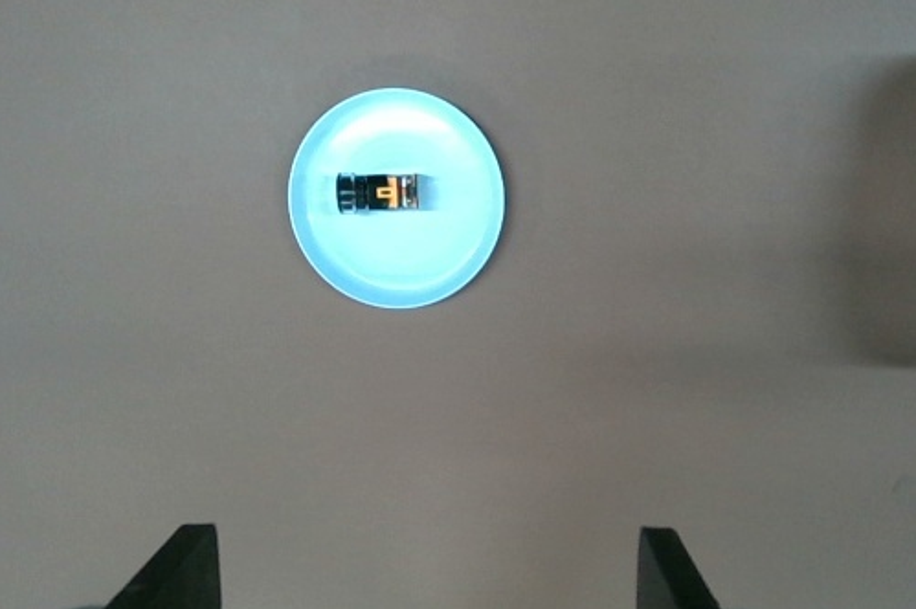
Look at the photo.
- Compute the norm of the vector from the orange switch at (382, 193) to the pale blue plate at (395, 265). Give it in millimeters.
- It's about 70 mm.
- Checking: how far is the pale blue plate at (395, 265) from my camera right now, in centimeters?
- Around 62.3 cm.
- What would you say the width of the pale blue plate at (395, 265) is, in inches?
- I'd say 7.3 in.
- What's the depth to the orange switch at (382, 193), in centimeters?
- It's 58.1 cm away.
